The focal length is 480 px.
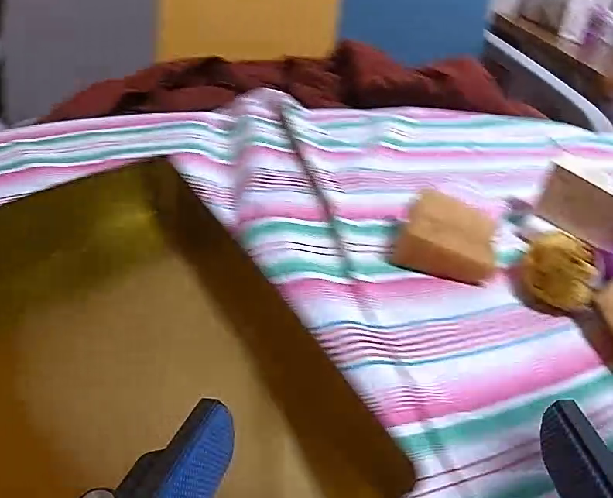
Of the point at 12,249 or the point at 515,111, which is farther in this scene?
the point at 515,111

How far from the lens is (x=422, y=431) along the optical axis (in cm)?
22.4

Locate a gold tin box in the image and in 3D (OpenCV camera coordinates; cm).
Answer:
[10, 352], at (-18.5, 5.9, 24.8)

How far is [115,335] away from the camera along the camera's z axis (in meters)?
0.27

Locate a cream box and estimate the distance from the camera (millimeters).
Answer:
[590, 200], 342 millimeters

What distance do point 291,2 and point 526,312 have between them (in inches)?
32.62

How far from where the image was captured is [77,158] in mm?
412

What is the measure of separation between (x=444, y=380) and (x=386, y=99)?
53.2 cm

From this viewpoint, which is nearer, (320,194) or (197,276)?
(197,276)

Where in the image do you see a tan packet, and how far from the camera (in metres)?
(447, 247), 0.311 metres

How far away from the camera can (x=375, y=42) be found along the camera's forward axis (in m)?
0.96

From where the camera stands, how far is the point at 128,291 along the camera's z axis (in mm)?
292

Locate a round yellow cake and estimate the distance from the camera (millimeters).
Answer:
[556,270], 295 millimeters

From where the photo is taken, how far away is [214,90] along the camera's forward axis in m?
0.69

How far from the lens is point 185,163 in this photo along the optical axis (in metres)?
0.41

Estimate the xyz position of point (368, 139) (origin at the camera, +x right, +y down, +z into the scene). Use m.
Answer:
(0.061, -0.112, 0.474)

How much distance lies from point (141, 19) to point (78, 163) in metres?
0.61

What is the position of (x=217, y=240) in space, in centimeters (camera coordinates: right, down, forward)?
(-5.2, -0.5, 27.4)

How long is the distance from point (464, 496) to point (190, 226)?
0.756 feet

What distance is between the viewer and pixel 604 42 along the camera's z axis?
3.977 ft

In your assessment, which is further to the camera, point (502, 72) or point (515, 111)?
point (502, 72)
